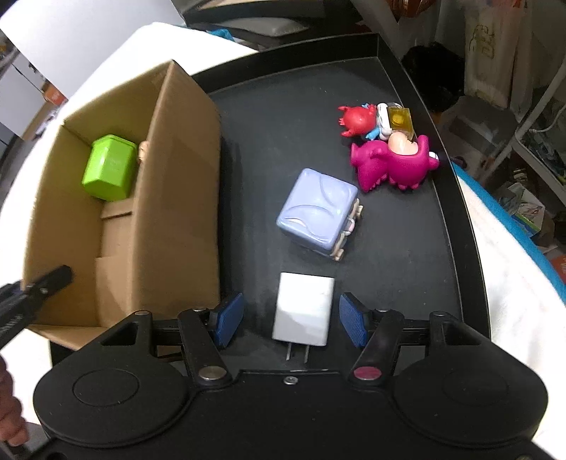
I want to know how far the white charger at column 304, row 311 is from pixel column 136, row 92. 22.2 centimeters
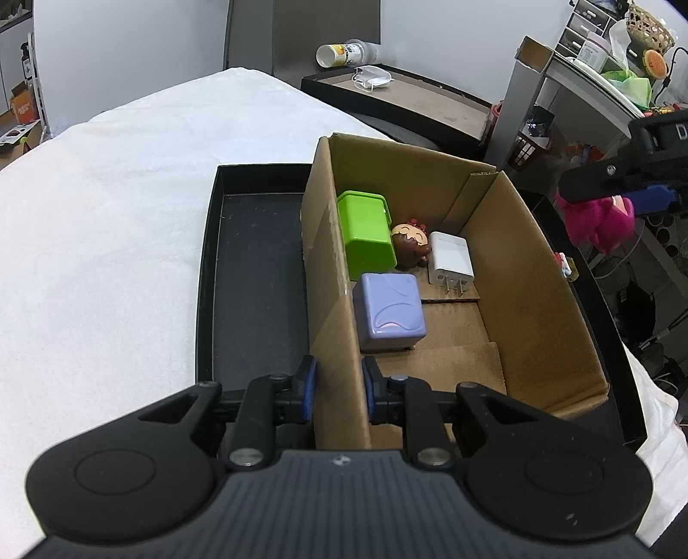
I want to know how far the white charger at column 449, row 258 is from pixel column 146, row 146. 38.7 centimeters
